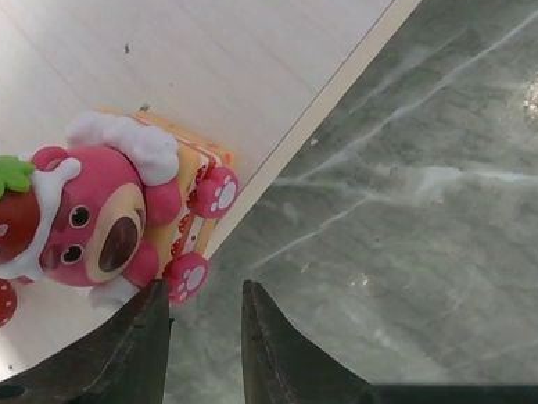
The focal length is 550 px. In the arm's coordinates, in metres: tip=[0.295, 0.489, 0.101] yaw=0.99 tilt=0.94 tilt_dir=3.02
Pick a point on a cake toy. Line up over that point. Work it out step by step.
Cake toy: pixel (111, 211)
Where the gripper would land: (316, 260)
Offset right in the image ≈ -0.007 m
Offset up in the image ≈ 0.023 m
Image right, in the arm's axes = (cos(yaw), sin(yaw)) = (cos(0.99), sin(0.99)) = (0.549, 0.836)
Image up, in the arm's axes = (-sin(yaw), cos(yaw)) = (-0.836, 0.549)
Move = offset right * image right + offset up * image up = -0.007 * (0.549, 0.836) + 0.023 * (-0.836, 0.549) = (-0.023, 0.007) m
Target = tip + move = (0.295, 0.489) + (-0.023, 0.007) = (0.272, 0.496) m
Length of the move = sqrt((-0.023)^2 + 0.007^2) = 0.024 m
Lined up before the move (within 0.02 m)? 0.024 >= 0.02, so no
